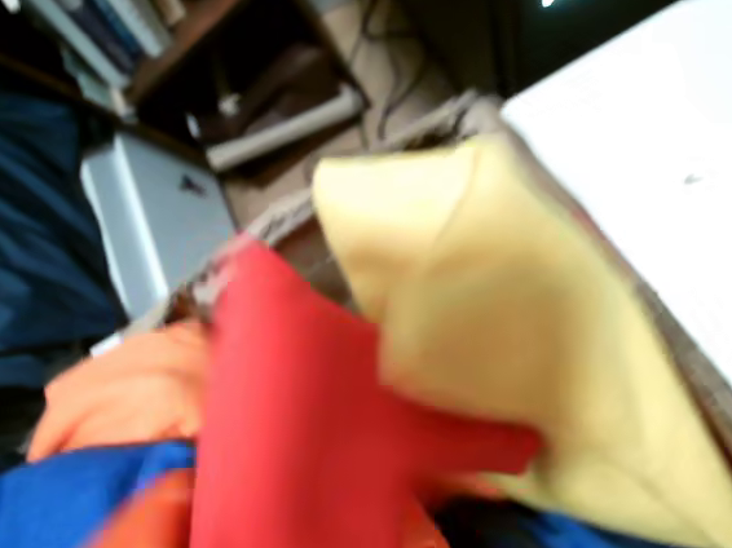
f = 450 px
Operator: Work out how far the yellow bean bag at (507, 365) is from the camera's viewpoint. Roughly is fine.
Robot: From the lens, the yellow bean bag at (507, 365) is about 7 centimeters away.
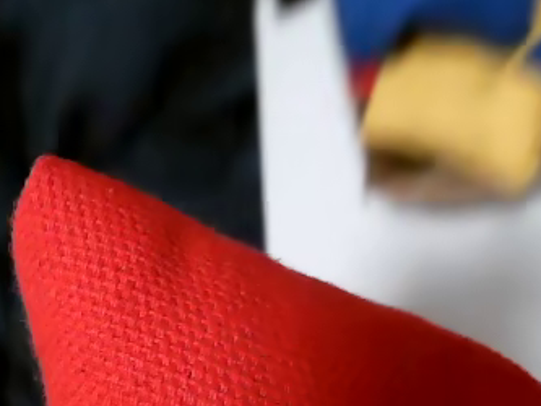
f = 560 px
Operator: Work out how far the point at (289, 31) is from the camera's viewpoint. Roughly is fine.
Robot: From the lens, the point at (289, 31) is about 31 centimeters away.
